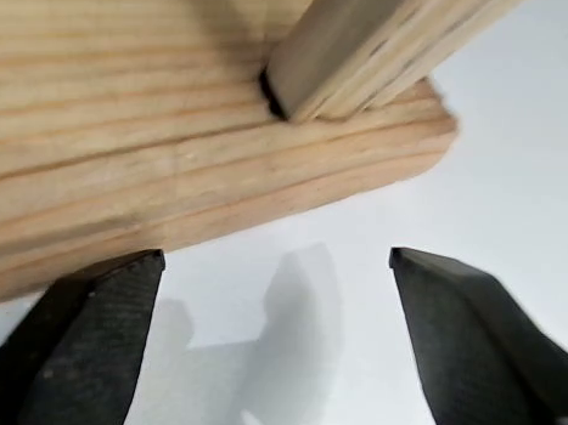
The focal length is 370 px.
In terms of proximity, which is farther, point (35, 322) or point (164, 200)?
point (164, 200)

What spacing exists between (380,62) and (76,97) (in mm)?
71

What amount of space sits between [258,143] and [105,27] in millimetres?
50

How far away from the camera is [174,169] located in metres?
0.088

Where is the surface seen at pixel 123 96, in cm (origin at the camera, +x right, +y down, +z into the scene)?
(-3.9, -2.8, 9.2)

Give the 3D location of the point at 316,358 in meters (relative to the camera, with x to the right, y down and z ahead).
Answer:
(0.010, 0.045, 0.111)

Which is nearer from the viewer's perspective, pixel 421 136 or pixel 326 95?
pixel 326 95

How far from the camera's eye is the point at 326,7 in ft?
0.285

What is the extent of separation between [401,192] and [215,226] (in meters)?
0.081

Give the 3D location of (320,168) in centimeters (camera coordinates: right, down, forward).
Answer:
(1.1, -1.3, 10.9)

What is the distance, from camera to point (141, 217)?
88mm

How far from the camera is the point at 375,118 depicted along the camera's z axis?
12.2 cm

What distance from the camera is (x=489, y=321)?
5.9cm

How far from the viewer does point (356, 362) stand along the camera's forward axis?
0.113 metres

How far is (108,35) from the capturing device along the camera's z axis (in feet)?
0.329

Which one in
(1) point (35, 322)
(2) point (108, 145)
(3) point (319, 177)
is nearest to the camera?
(1) point (35, 322)

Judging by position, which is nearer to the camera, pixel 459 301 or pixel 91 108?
pixel 459 301

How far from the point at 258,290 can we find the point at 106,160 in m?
0.057

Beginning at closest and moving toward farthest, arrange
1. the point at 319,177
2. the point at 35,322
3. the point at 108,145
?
the point at 35,322, the point at 108,145, the point at 319,177

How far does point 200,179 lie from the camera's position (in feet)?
0.296

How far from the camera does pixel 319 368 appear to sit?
10.9cm

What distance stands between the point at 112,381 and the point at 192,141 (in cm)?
5.7

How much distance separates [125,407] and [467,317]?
7.4 centimetres
